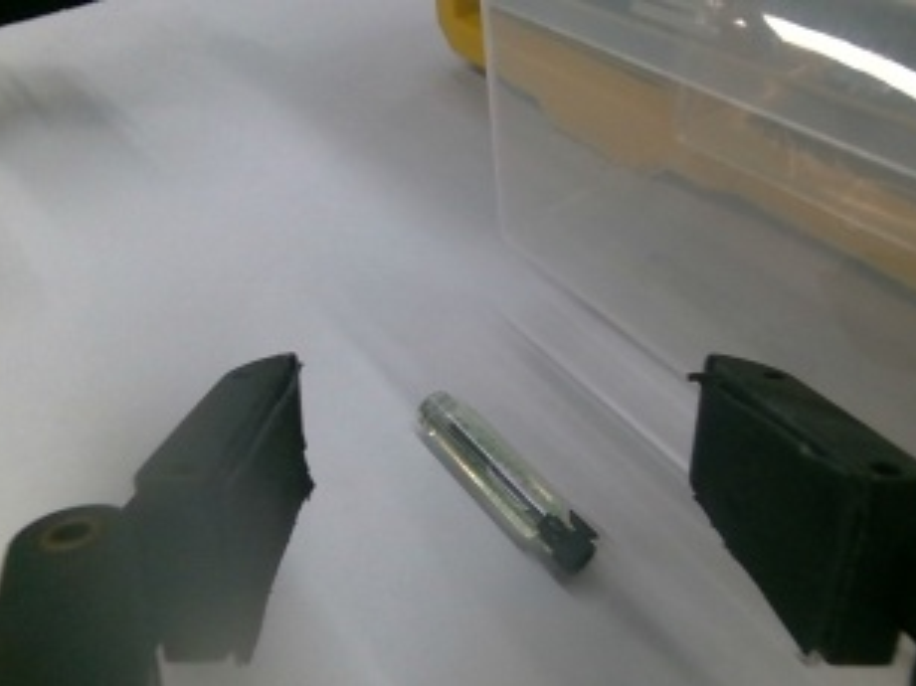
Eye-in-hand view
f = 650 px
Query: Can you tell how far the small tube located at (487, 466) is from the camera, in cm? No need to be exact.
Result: It's about 15 cm away.
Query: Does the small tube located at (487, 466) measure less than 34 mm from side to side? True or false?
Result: true
